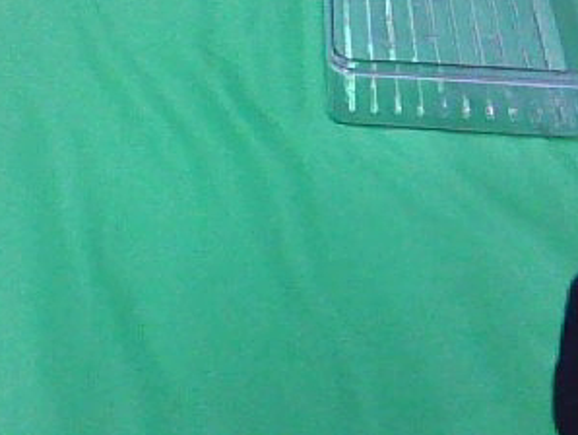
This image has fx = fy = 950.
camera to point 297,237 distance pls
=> 42.5 centimeters
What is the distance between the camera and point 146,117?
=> 45.3 centimeters
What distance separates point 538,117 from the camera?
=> 46.3 centimeters
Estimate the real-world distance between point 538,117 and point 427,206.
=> 7.2 centimeters
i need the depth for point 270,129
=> 45.6 centimeters
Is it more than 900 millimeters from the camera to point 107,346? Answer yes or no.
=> No
